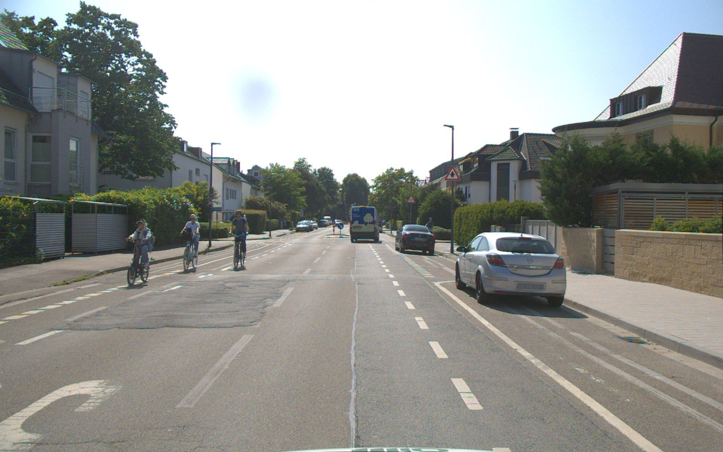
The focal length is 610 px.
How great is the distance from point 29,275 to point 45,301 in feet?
20.0

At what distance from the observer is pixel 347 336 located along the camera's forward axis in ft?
26.4

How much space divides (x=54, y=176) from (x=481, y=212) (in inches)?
859

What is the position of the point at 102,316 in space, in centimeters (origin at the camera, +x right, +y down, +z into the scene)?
(-426, 144, 978)

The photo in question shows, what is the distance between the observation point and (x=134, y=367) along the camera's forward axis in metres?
6.28

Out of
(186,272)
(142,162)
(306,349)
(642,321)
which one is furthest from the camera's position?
(142,162)

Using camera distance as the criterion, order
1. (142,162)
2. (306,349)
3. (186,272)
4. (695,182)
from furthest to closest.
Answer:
(142,162)
(695,182)
(186,272)
(306,349)

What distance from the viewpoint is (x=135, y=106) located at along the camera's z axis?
42814mm

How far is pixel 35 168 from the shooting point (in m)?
29.0

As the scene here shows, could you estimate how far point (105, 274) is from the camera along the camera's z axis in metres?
18.5

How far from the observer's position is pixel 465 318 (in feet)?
32.6

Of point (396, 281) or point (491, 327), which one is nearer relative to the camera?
point (491, 327)

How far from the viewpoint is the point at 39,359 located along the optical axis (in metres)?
6.72

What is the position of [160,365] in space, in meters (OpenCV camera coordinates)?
(-2.13, 1.41, 6.26)

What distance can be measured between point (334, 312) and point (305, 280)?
5.30 metres

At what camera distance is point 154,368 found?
6197 millimetres

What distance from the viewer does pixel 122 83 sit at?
39.3 metres

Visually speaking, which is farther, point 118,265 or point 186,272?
point 118,265

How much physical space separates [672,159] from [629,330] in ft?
45.1

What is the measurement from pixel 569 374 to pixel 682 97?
30.7m

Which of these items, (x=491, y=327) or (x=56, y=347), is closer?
(x=56, y=347)

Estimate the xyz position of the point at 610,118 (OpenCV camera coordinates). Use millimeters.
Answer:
(15053, -6158, 37683)

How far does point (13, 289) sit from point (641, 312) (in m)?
13.5
